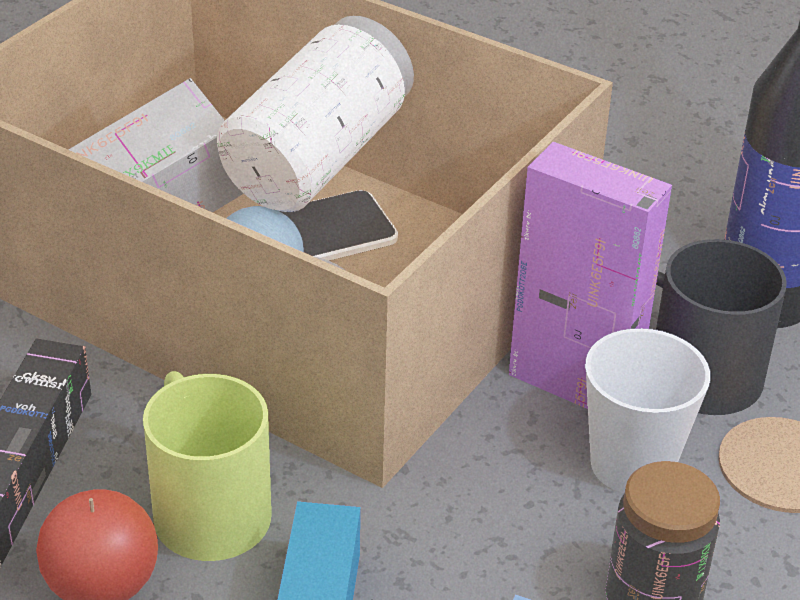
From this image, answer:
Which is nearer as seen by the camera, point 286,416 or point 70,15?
point 286,416

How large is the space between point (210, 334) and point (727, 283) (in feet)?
1.248

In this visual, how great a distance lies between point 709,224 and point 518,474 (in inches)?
13.33

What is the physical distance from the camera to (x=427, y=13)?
1.621 metres

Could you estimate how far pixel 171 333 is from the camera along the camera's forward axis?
46.09 inches

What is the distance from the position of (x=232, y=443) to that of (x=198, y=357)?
8.6 cm

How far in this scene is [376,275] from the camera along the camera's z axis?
1302 millimetres

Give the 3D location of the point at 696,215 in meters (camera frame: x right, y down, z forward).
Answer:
(0.247, -0.070, 1.378)

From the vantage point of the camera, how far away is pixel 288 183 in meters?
1.164

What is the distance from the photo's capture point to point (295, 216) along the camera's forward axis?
134.4cm

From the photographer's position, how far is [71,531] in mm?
1006

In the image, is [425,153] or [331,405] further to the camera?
[425,153]

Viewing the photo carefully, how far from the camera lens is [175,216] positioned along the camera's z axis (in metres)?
1.096

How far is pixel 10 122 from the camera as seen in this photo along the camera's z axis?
1270 mm

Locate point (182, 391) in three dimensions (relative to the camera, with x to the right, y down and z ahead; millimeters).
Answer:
(-141, 59, 1076)

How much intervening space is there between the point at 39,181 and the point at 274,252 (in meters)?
0.207
